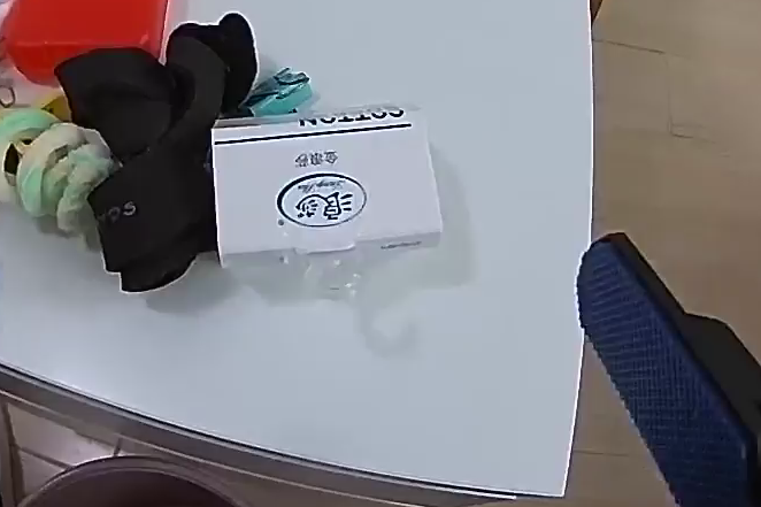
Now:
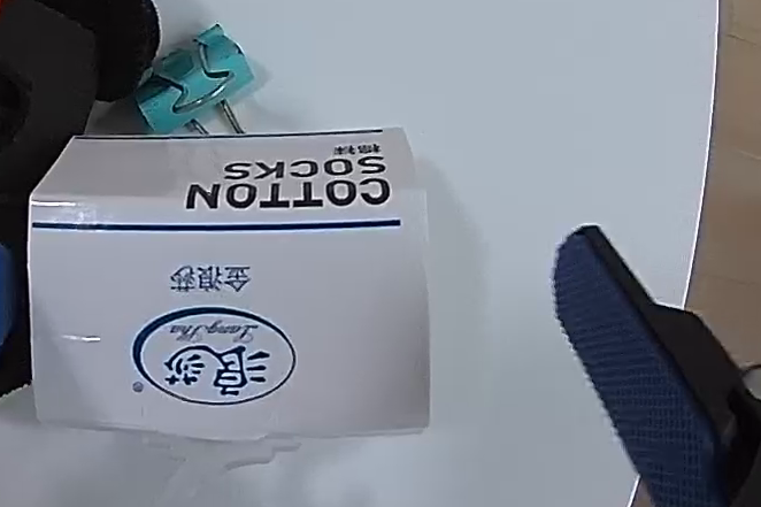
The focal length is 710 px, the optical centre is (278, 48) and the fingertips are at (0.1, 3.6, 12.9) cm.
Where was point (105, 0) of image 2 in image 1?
[231, 46]
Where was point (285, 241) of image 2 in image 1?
[353, 136]
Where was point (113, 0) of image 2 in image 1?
[235, 47]
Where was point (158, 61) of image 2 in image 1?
[251, 92]
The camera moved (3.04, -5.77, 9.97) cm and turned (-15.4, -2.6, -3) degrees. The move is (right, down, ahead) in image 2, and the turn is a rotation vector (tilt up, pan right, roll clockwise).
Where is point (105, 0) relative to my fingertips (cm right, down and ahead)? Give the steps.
Same point in image 1: (231, 46)
Lens distortion: small
Corrected for the turn = (231, 46) rotated by (15.4, 2.6, 3) degrees = (268, -151)
Shift in x = 268 - 105 = 163 px
Pixels from centre = 268 - 278 = -10 px
Depth = (focal length * move right - pixels from centre * move ahead) / shift = (710 * 3.04 - (-10) * 9.97) / 163 = (2158.4 - (-99.7)) / 163 = 2258.1 / 163 = 13.9 cm
Right of the camera = (x - centre x) * depth / focal length = (105 - 278) * 13.9 / 710 = -3.4 cm
Down from the camera = (y - centre y) * depth / focal length = (0 - 48) * 13.9 / 710 = -0.9 cm
Offset = (right, down, depth) - fingertips = (-3.4, -0.9, 13.9) - (0.1, 3.6, 12.9) = (-3.5, -4.5, 1.0) cm
Between the fingers? no
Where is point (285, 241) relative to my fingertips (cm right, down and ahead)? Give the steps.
Same point in image 1: (353, 136)
Lens distortion: small
Corrected for the turn = (353, 136) rotated by (15.4, 2.6, 3) degrees = (386, -51)
Shift in y = -51 - 241 = -292 px
Pixels from centre = -51 - 48 = -99 px
Depth = (focal length * move down - pixels from centre * move ahead) / shift = (710 * (-5.77) - (-99) * 9.97) / (-292) = (-4096.7 - (-987.03)) / (-292) = -3109.67 / (-292) = 10.6 cm
Right of the camera = (x - centre x) * depth / focal length = (285 - 278) * 10.6 / 710 = 0.1 cm
Down from the camera = (y - centre y) * depth / focal length = (241 - 48) * 10.6 / 710 = 2.9 cm
Offset = (right, down, depth) - fingertips = (0.1, 2.9, 10.6) - (0.1, 3.6, 12.9) = (0.0, -0.7, -2.3) cm
Between the fingers? maybe
